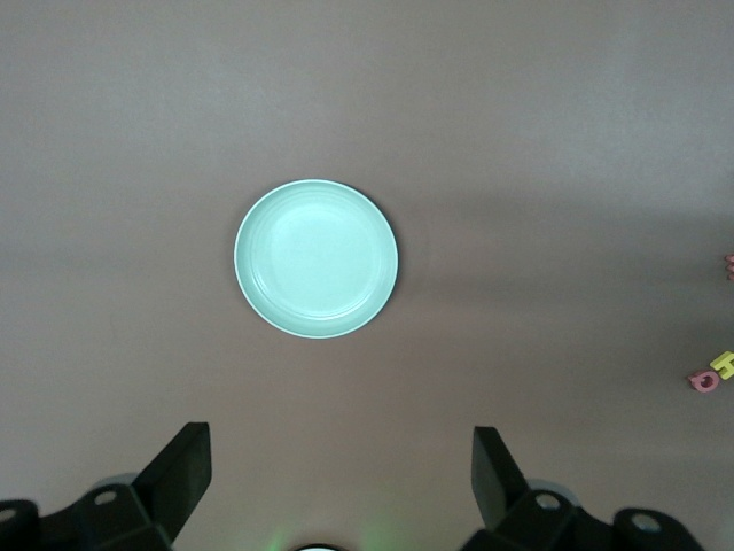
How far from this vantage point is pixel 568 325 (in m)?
0.595

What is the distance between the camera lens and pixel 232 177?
537mm

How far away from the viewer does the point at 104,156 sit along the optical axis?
0.528 m

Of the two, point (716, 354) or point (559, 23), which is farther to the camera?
point (716, 354)

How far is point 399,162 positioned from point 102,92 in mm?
353

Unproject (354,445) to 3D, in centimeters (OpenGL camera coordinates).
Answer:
(-2.3, -24.0, -64.4)

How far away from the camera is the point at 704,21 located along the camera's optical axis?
0.496 m

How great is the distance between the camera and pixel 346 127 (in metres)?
0.523

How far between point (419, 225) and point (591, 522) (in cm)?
46.8

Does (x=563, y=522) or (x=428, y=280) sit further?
(x=428, y=280)

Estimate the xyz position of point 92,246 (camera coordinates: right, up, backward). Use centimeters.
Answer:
(-35.2, 4.3, -55.8)

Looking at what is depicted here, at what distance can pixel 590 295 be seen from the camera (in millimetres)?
584

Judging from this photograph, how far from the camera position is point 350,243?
21.92 inches

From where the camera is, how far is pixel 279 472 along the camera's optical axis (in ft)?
2.152

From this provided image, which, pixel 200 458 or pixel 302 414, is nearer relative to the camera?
pixel 200 458

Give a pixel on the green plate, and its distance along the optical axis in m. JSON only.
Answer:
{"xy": [315, 258], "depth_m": 0.562}

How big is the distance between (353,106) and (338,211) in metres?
0.124

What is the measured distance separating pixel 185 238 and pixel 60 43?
25.0 cm
